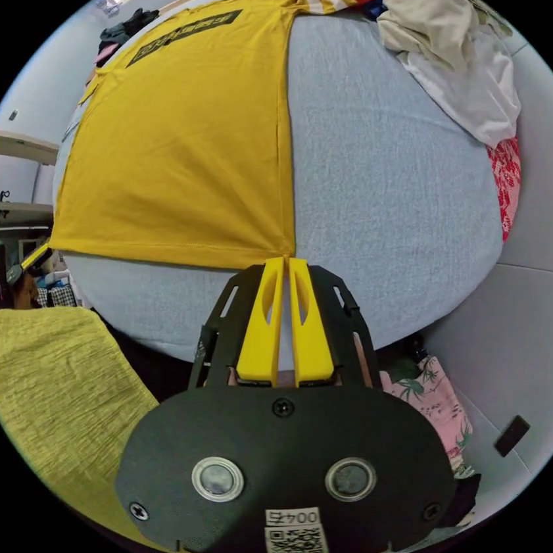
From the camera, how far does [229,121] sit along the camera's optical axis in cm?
18.1

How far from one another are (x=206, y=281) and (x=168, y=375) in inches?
6.18

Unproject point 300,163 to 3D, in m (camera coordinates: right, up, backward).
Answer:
(0.026, 0.129, -0.184)

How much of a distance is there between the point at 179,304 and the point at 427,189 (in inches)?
14.20

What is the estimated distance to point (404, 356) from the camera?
2.746 feet

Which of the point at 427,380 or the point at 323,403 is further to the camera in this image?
the point at 427,380

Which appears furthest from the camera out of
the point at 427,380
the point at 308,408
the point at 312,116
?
the point at 427,380

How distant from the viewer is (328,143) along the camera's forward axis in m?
0.176

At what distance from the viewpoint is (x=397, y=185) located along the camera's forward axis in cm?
17.2

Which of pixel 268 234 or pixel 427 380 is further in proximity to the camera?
pixel 427 380

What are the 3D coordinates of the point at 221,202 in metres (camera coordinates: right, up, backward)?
(-0.064, 0.086, -0.198)

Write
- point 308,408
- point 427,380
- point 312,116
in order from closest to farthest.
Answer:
1. point 308,408
2. point 312,116
3. point 427,380

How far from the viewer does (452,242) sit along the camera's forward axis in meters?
0.170

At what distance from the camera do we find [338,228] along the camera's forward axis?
19.0 centimetres

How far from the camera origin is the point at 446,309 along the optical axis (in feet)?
0.610

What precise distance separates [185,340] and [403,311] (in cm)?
29.5

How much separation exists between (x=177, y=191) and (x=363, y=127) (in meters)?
0.251

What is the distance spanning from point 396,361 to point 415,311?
0.893 meters

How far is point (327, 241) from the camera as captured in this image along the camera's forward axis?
0.193 m

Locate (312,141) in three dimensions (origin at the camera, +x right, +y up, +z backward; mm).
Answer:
(41, 160, -178)

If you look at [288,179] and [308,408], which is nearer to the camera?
[308,408]

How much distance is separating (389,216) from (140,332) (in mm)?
400

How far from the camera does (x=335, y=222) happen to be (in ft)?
0.621
